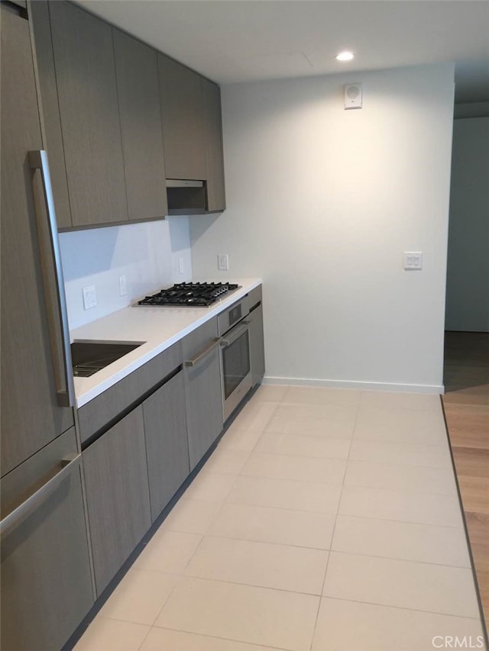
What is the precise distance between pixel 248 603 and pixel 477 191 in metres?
4.89

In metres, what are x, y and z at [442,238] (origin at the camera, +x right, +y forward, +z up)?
(1.42, 3.94, 0.63)

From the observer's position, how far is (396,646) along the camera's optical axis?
6.23 feet

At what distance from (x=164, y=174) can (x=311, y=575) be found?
222 centimetres

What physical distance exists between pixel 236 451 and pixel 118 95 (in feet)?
6.98

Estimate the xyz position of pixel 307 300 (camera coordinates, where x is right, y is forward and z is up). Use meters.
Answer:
(0.50, 4.31, 0.20)

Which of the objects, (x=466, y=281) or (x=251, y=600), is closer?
(x=251, y=600)

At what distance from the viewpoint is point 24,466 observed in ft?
5.27

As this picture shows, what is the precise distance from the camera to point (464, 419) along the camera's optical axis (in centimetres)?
371

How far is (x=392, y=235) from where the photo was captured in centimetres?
402

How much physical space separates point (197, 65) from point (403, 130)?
4.91 ft

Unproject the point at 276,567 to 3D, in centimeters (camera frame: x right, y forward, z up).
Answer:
(14, 235, -104)

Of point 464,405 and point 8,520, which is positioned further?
point 464,405

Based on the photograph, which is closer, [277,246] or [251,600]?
[251,600]

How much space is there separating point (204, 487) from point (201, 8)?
2354 millimetres

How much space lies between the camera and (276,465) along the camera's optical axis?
3229mm

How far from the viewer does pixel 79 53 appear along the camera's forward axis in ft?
7.50

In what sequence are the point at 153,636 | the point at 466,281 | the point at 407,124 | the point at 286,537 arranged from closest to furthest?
the point at 153,636
the point at 286,537
the point at 407,124
the point at 466,281

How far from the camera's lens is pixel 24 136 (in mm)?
1579

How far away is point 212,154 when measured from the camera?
3.96 m

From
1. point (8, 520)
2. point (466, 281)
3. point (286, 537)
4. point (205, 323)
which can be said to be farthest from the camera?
point (466, 281)

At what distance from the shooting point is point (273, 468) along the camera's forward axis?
320cm

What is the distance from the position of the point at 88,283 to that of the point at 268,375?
1990mm
